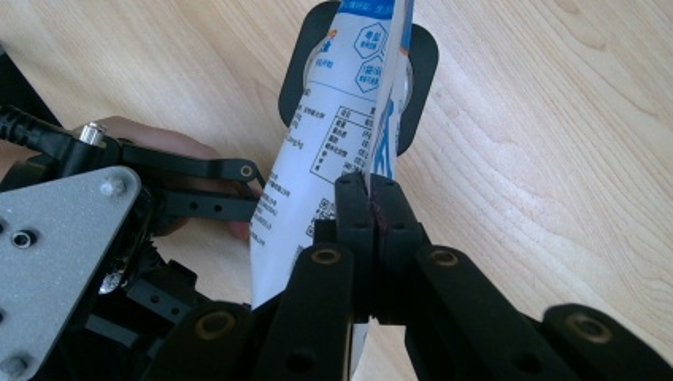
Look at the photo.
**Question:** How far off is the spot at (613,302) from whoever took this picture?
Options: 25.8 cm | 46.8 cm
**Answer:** 25.8 cm

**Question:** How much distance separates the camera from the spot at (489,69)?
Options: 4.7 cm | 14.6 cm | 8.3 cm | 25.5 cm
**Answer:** 25.5 cm

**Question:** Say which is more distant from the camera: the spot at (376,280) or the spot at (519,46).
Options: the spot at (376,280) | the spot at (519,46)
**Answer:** the spot at (519,46)

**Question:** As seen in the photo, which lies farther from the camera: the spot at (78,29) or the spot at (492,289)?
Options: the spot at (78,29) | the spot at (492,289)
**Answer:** the spot at (78,29)

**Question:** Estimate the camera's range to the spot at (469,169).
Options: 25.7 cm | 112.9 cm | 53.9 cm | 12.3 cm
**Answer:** 25.7 cm

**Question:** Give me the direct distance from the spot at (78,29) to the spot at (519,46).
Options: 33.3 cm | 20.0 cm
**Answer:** 33.3 cm

